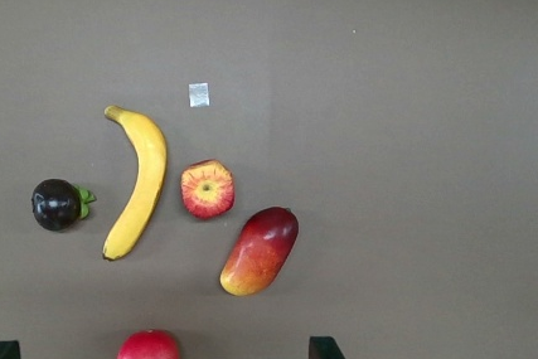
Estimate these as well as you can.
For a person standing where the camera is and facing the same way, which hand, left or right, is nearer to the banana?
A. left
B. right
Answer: A
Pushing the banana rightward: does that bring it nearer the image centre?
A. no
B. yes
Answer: B
